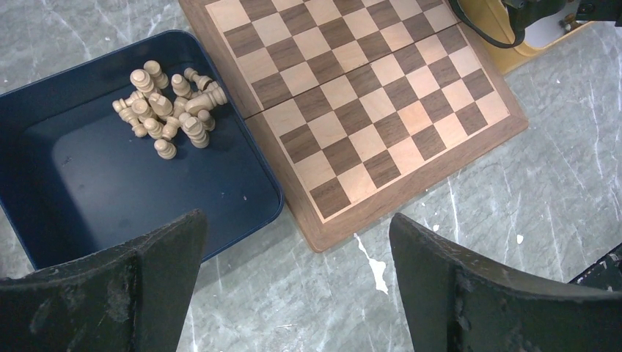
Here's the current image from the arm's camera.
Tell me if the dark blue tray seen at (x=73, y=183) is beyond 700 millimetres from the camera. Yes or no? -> No.
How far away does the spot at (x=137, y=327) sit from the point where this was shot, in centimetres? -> About 9.1 centimetres from the camera.
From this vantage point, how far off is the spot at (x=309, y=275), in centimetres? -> 31.3 centimetres.
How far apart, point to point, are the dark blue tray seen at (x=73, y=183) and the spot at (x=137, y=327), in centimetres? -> Close to 25.9 centimetres.
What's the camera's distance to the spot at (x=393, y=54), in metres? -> Roughly 0.341 metres.
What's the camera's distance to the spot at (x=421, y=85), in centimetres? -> About 34.1 centimetres from the camera.
